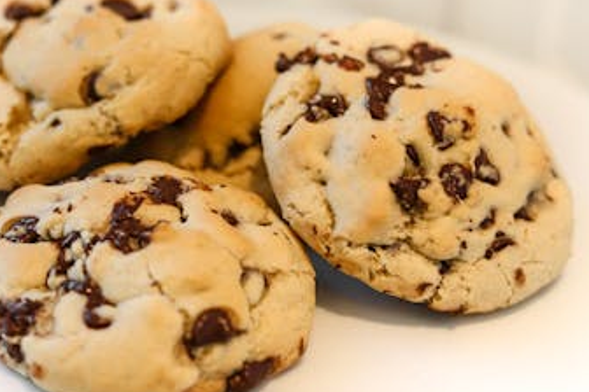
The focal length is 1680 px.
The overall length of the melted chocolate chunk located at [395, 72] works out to 0.021 meters.
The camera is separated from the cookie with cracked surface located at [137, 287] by 0.377 meters.
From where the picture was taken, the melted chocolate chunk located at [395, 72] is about 0.428 meters away.
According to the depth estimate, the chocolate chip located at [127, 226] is 0.391 meters from the camera.
